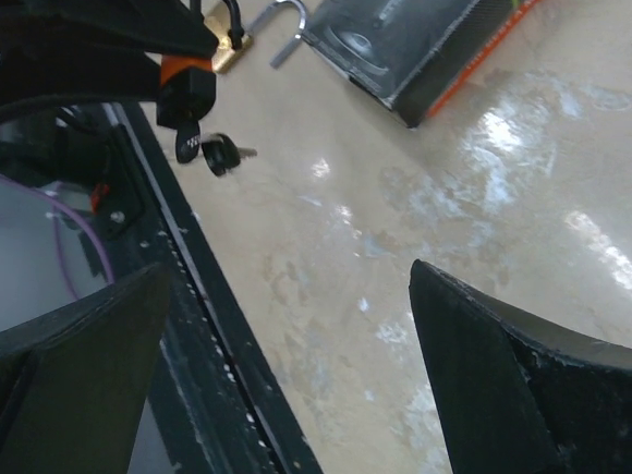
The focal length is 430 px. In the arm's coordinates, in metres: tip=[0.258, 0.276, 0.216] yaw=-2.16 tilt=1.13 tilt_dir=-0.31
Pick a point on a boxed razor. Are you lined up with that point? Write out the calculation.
Boxed razor: pixel (410, 21)
Spot straight below the gripper: (427, 283)
Gap right in the picture ~ 0.019 m, after correcting for the viewing angle (in raw pixels, the point is left of the landing spot)
Gap up in the picture ~ 0.162 m
Picture right, in the arm's axes = (cos(yaw), sin(yaw)) = (cos(-2.16), sin(-2.16)) = (-0.556, -0.831)
Picture up, in the arm's axes = (-sin(yaw), cos(yaw)) = (0.831, -0.556)
Move = gap right * picture right + gap up * picture up = 0.019 * (-0.556, -0.831) + 0.162 * (0.831, -0.556) = (0.124, -0.106) m
Target = tip + move = (0.258, 0.276) + (0.124, -0.106) = (0.382, 0.170) m
Distance to move = sqrt(0.124**2 + (-0.106)**2) = 0.163 m
Lined up (within 0.02 m)? 0.163 >= 0.02, so no
